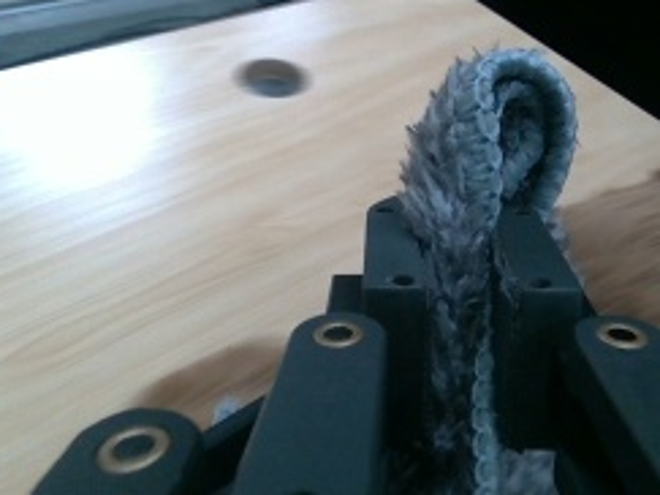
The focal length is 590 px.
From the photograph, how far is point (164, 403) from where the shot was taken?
0.270m

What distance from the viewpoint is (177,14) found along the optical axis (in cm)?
171.8

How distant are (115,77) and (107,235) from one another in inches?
5.68

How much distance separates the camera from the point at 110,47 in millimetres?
446

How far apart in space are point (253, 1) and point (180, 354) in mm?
1717

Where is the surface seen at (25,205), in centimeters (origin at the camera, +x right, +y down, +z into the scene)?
(-16.1, -2.2, 34.1)

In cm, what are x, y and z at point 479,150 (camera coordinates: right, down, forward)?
(2.6, -1.6, 9.9)

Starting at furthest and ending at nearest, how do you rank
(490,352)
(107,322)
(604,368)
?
(107,322) > (490,352) > (604,368)

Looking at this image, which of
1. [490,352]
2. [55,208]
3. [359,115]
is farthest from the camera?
[359,115]

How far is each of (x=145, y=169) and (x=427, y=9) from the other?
0.319m

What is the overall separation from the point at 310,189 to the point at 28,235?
0.153 meters

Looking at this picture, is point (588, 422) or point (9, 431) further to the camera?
point (9, 431)

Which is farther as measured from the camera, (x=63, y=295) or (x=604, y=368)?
(x=63, y=295)

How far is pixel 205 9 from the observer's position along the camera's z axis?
1.752 m

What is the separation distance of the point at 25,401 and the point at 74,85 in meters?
0.229

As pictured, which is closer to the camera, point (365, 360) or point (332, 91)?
point (365, 360)

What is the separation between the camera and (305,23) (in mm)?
500

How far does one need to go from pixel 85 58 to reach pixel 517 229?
0.411m

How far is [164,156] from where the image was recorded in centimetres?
37.7

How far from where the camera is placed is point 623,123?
0.456 m

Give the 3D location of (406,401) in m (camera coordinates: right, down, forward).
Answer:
(0.012, 0.023, 0.087)

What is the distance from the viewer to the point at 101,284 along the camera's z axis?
0.311m

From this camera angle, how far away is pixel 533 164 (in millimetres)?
122
